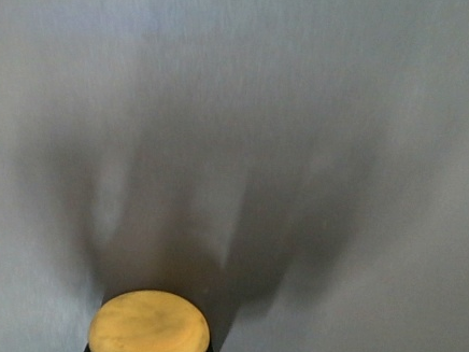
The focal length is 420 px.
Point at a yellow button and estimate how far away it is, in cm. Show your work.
Location: (147, 334)
Endpoints: (89, 336), (209, 336)
Span in pixels = 209 - 89 = 120 px
Actual span ≈ 3.9 cm
Depth = focal length · actual span / span in pixels = 420 · 3.9 / 120 = 13.7 cm
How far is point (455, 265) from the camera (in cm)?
14.5
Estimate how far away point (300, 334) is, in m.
0.156
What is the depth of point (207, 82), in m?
0.129
